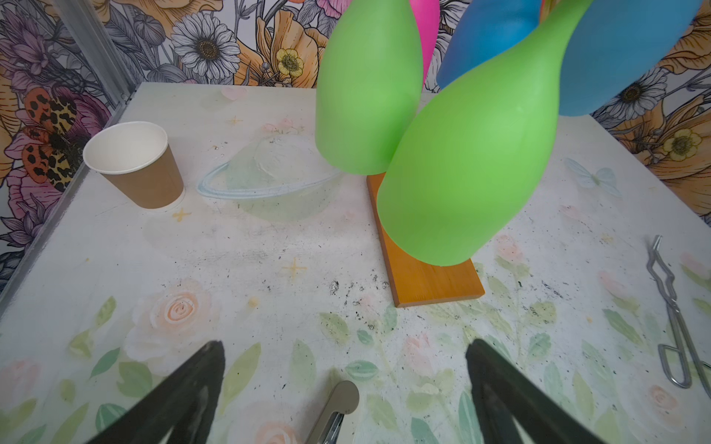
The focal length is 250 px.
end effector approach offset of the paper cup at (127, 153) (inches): 11.0
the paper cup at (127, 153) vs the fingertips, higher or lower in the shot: higher
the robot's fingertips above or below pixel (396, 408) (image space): above
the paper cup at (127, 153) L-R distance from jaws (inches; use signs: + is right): -11.5
